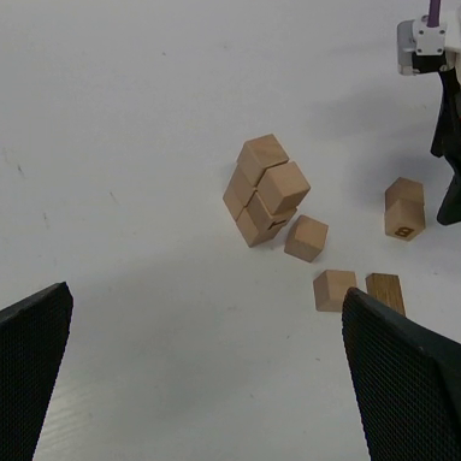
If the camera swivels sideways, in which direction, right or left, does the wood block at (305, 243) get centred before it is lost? right
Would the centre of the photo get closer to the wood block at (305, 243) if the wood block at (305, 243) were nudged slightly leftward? yes
